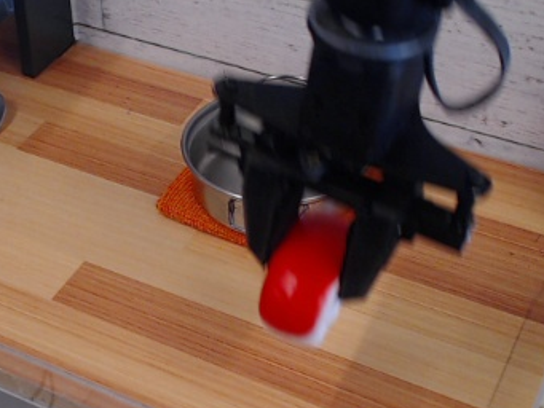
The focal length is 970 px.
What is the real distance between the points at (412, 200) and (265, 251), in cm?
6.5
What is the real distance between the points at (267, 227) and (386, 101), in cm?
7.5
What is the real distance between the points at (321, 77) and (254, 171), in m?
0.048
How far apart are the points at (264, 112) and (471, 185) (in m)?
0.075
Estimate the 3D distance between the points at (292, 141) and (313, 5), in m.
0.064
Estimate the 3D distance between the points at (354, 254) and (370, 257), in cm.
0.6
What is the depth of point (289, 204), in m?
0.373
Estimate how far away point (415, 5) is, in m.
0.288
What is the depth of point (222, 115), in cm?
35.6
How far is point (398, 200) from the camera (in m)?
0.331
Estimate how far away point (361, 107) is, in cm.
31.1
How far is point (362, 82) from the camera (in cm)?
30.5
